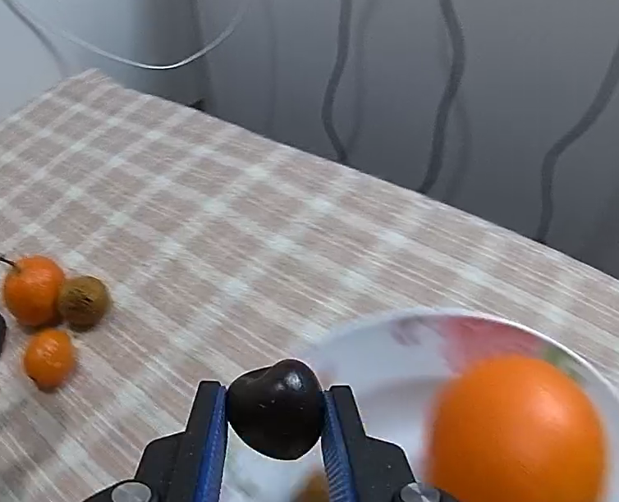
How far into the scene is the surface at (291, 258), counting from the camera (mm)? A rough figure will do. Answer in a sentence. Seen from the camera, the surface at (291, 258) lies at a depth of 271 mm.
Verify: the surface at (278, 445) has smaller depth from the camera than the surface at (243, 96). Yep.
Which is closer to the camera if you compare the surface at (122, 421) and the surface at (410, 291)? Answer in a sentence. Checking the surface at (122, 421) against the surface at (410, 291), the one with less depth is the surface at (122, 421).
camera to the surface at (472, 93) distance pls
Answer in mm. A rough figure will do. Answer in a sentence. The scene depth at the surface at (472, 93) is 429 mm.
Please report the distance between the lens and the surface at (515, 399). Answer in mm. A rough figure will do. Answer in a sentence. From the lens, the surface at (515, 399) is about 142 mm away.
